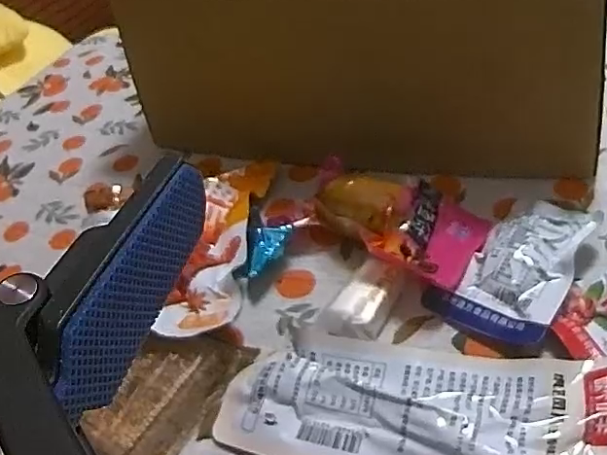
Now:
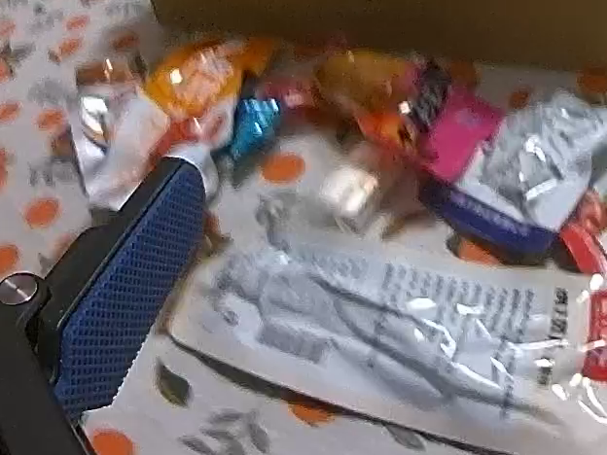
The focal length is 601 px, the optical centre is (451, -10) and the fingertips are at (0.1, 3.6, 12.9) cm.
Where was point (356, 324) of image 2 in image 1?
[385, 417]
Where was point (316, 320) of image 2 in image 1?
[348, 416]
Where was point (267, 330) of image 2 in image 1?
[305, 428]
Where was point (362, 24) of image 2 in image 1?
[351, 145]
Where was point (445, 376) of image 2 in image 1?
[467, 454]
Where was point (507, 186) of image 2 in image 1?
[501, 289]
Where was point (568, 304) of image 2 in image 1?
[565, 386]
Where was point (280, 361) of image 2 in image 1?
[319, 452]
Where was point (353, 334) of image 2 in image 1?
[383, 426]
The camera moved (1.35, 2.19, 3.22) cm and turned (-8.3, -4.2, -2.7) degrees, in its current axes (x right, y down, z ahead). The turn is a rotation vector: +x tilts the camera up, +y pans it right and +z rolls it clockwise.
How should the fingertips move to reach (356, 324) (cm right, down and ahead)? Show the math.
In image 1: (385, 417)
Lens distortion: too large to triangulate
Depth by eye ≈ 17.2 cm
Right of the camera ≈ -3.1 cm
Down from the camera ≈ 10.9 cm
Offset = (right, down, depth) - fingertips = (-3.1, 10.9, 17.2) - (0.1, 3.6, 12.9) = (-3.2, 7.3, 4.3) cm
Between the fingers? no
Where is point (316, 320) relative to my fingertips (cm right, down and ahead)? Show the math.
In image 1: (348, 416)
Lens distortion: too large to triangulate
Depth by eye ≈ 17.5 cm
Right of the camera ≈ -4.5 cm
Down from the camera ≈ 11.0 cm
Offset = (right, down, depth) - fingertips = (-4.5, 11.0, 17.5) - (0.1, 3.6, 12.9) = (-4.6, 7.4, 4.6) cm
Between the fingers? no
